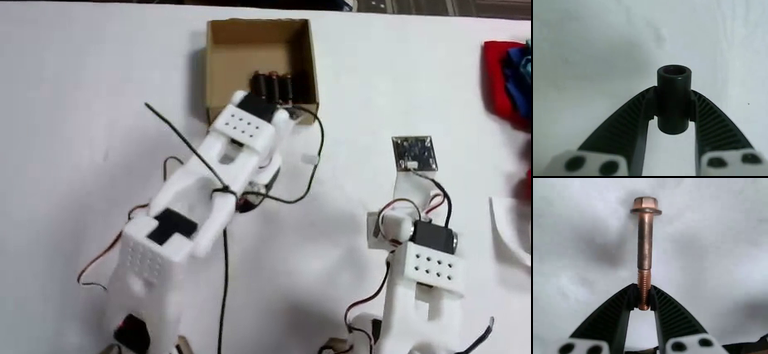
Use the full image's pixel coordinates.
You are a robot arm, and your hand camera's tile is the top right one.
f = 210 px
The estimated length of the sleeve at (674,85) is 42 millimeters.
The real width of the sleeve at (674,85) is roughly 20 millimeters.
The range from the camera to the sleeve at (674,85) is 114 millimeters.
